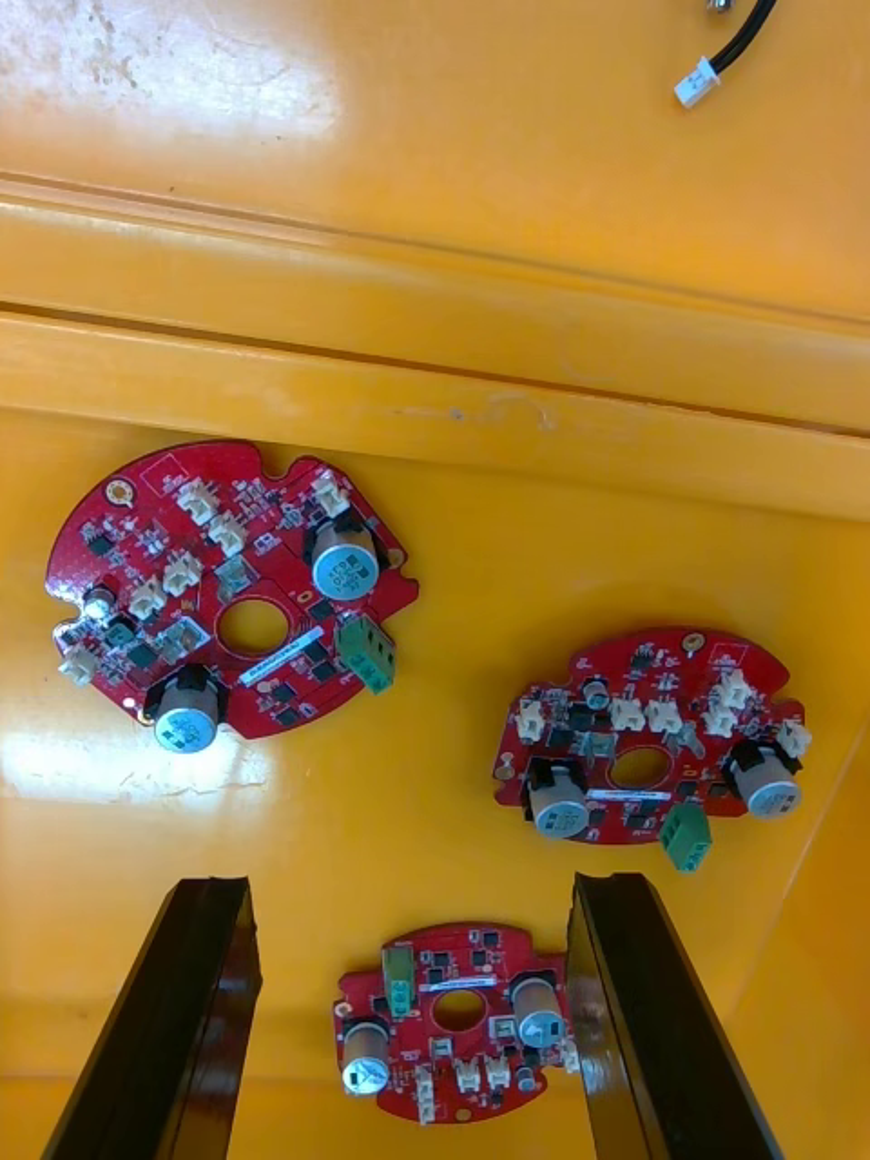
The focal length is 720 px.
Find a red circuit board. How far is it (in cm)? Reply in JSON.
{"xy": [127, 530], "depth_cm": 17.5}
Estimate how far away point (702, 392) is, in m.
0.120
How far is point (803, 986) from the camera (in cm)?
24.7
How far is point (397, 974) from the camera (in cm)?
25.0
